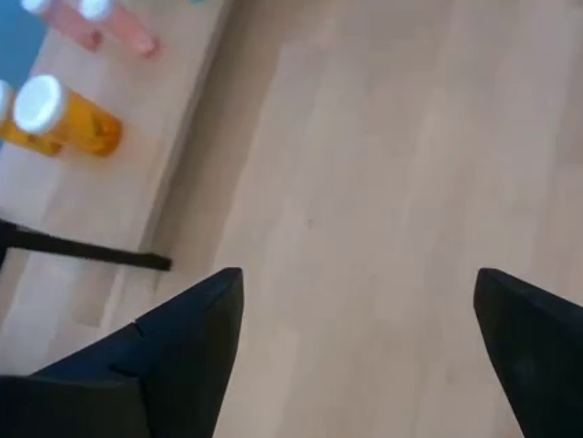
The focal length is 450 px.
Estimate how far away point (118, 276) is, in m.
0.40
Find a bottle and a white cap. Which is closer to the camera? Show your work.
Bottle: at (43, 2), depth ≈ 35.8 cm
White cap: at (40, 103), depth ≈ 32.0 cm
Depths: 32.0 < 35.8
Answer: white cap
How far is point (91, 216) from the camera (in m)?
0.37
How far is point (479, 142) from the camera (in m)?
0.33
